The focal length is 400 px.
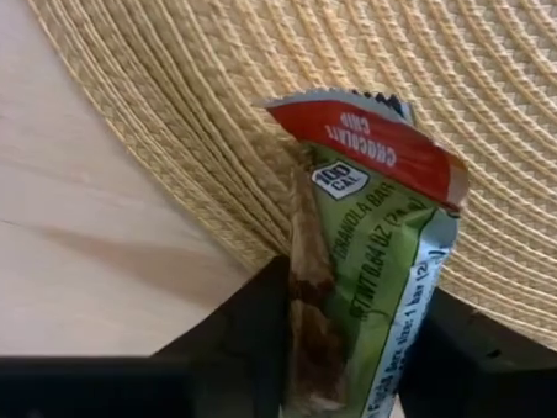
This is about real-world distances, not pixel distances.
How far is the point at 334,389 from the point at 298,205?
3.4cm

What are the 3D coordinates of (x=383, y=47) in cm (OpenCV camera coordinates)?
(2.3, -3.5, 8.6)

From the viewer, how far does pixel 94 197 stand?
0.345ft

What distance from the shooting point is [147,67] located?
0.091m

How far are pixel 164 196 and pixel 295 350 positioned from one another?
0.174 ft

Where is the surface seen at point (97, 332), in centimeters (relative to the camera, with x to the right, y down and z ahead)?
(-5.4, 3.7, 12.3)

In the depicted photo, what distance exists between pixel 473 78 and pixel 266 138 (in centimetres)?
4.9

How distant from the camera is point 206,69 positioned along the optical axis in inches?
3.56

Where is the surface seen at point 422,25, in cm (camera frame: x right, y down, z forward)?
(3.1, -4.0, 8.4)

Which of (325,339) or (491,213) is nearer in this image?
(325,339)

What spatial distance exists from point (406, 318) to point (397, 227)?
0.050 feet

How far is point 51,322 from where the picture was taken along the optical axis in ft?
0.401

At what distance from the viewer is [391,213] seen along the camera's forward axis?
62 mm

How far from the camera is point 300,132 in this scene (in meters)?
0.078

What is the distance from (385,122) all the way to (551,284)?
79 millimetres

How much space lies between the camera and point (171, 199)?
104 mm

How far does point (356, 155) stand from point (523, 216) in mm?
59

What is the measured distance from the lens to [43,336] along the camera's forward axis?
125 mm

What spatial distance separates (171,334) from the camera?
4.76 inches

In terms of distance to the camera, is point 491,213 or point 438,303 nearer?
point 438,303
